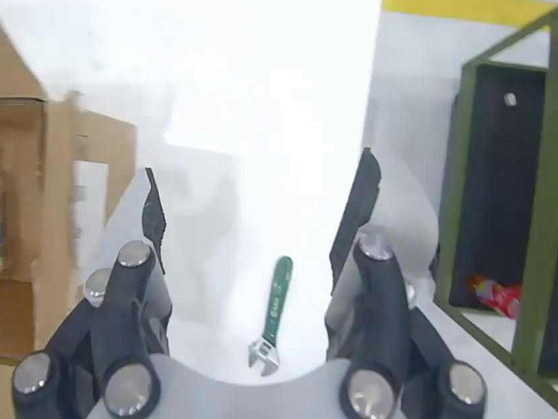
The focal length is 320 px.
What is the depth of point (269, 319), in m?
0.41
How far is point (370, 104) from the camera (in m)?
1.00
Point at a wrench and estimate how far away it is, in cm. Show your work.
Pixel: (271, 313)
Edge pixels: (263, 364), (277, 260)
Apparent size = sqrt((277 - 263)^2 + (364 - 260)^2) = 105 px
True size ≈ 13.4 cm
Depth = focal length * true size / apparent size = 320 * 13.4 / 105 = 40.8 cm
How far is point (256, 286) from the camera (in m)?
0.41
